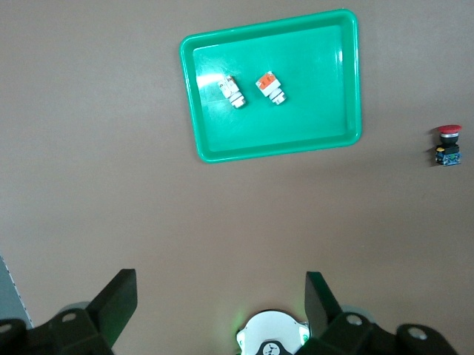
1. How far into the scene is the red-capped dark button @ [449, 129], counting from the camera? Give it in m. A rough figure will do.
around 0.57 m
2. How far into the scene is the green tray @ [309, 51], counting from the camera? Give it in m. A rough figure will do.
around 0.56 m
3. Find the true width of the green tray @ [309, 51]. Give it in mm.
around 336 mm
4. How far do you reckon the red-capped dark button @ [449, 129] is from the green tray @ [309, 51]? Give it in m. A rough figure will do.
around 0.32 m
